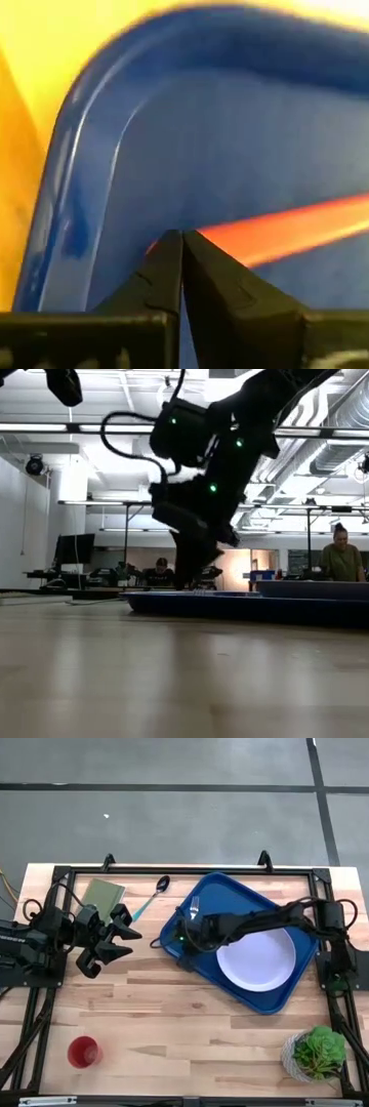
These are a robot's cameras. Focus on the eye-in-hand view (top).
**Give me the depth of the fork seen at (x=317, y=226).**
about 0.141 m

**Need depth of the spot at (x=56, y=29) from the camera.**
about 0.140 m

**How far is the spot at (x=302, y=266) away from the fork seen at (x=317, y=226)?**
about 0.017 m

